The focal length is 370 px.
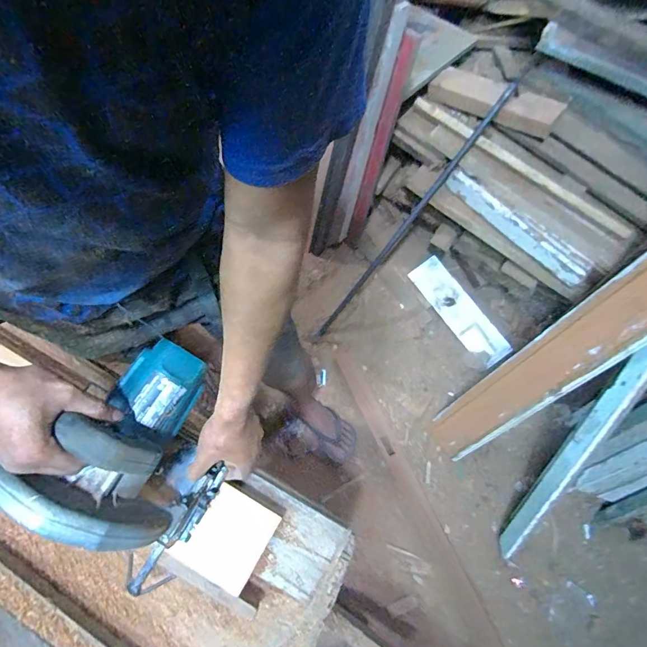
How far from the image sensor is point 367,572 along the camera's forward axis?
1072mm

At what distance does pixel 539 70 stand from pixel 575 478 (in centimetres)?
118.6

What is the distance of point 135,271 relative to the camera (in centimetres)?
38.9

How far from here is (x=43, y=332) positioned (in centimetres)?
53.8

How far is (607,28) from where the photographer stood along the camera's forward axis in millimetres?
971

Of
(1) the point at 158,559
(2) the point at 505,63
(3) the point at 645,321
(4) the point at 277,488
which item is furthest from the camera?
(2) the point at 505,63

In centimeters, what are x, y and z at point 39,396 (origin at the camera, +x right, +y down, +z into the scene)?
(-26.2, 6.7, 34.2)

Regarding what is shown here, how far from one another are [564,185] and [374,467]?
98.1cm

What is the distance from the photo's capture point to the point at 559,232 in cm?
100.2

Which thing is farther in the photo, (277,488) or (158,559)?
(277,488)

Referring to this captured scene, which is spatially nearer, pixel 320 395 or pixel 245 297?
pixel 245 297

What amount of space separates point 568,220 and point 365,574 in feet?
3.733

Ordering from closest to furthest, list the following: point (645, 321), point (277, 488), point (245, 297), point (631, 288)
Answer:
point (245, 297), point (277, 488), point (645, 321), point (631, 288)

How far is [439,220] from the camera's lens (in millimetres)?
1297

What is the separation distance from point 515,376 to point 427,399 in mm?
296

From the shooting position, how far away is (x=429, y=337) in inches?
52.18

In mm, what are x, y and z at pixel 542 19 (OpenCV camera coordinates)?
(623, -866, 1058)

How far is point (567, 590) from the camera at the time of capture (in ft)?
3.331

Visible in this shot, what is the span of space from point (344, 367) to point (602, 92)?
1076 mm

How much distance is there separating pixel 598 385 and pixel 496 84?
958 millimetres

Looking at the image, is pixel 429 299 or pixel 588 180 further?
pixel 429 299

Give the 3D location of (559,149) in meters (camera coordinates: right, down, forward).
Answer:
(0.665, -0.489, 1.043)

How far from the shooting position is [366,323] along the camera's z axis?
137.0 centimetres
